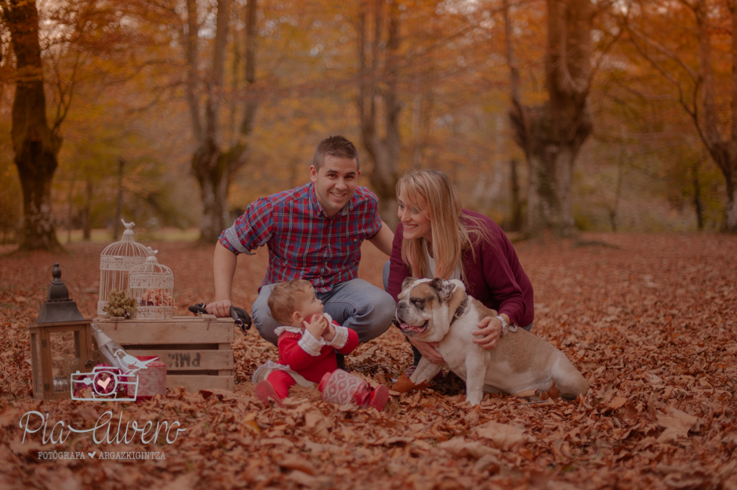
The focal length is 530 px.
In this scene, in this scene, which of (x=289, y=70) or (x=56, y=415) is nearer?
(x=56, y=415)

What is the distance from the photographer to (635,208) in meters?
24.9

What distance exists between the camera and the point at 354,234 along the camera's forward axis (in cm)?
473

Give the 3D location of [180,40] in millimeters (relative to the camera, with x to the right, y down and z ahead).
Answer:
(-5378, -5861, 15047)

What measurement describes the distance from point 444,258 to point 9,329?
4.70m

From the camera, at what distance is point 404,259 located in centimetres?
426

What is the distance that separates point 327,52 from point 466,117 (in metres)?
10.1

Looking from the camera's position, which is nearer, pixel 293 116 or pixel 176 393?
pixel 176 393

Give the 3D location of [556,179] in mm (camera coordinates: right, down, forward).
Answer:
(5306, -1861, 14844)

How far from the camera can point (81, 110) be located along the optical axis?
1484 cm

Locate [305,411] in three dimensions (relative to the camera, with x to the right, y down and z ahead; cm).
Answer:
(-39, 102, 322)

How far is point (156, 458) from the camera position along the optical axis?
2660mm

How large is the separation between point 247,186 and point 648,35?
21.7m

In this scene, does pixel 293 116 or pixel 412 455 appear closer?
pixel 412 455

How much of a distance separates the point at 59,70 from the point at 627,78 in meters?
17.4

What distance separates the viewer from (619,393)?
156 inches

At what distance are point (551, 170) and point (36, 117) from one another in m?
13.1

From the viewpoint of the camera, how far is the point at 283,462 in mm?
2564

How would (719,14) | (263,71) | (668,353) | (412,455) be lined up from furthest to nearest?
(263,71) > (719,14) > (668,353) > (412,455)

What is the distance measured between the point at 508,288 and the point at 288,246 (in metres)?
1.87

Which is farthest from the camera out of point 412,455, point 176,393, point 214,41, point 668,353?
point 214,41

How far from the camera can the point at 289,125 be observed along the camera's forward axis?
2572 cm

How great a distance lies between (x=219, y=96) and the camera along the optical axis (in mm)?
15062
